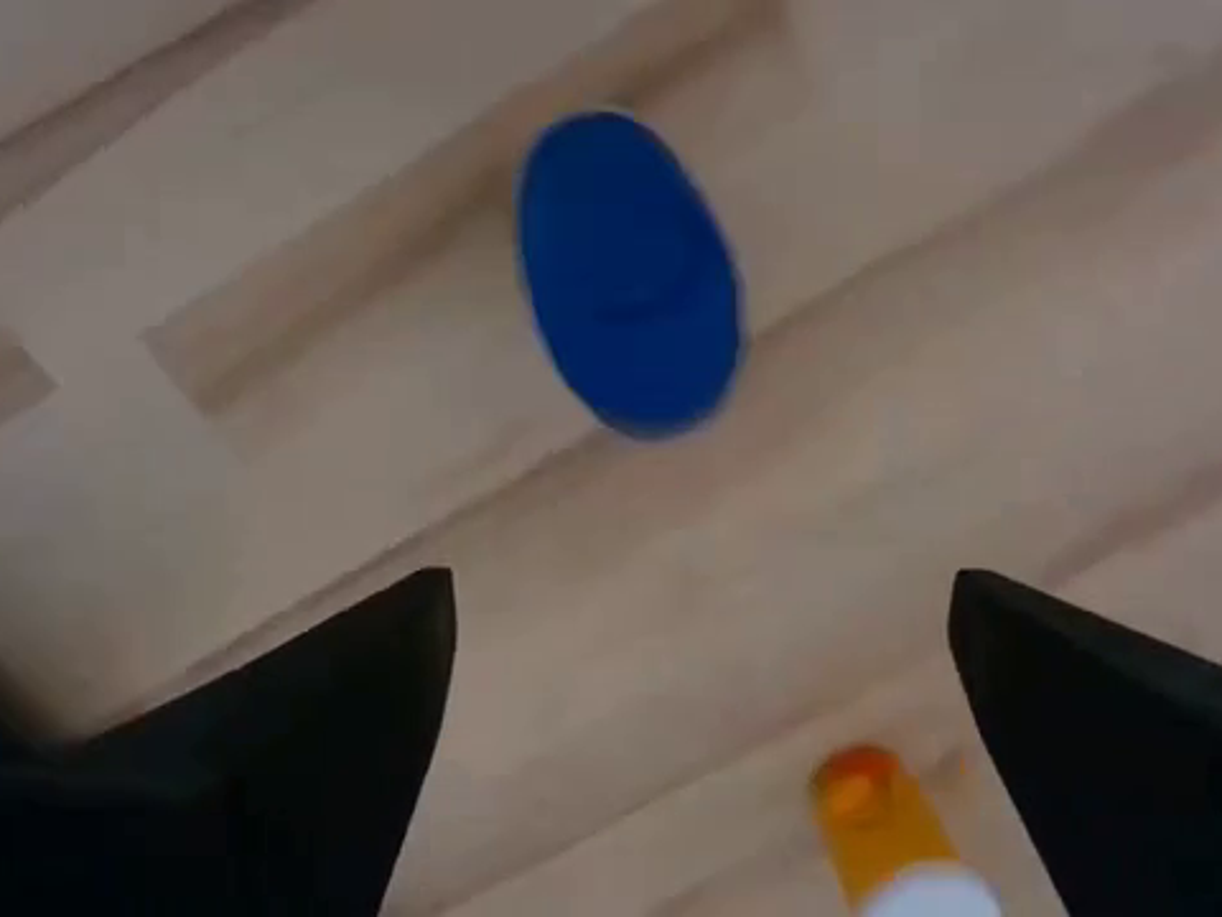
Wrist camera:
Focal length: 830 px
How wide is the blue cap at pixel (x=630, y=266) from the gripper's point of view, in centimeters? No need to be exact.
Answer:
4 centimeters
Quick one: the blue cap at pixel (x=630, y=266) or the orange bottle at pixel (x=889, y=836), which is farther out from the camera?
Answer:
the orange bottle
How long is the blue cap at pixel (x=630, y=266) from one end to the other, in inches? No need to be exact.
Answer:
3 inches
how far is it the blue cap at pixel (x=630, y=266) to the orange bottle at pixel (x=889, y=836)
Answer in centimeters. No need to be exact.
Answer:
22 centimeters
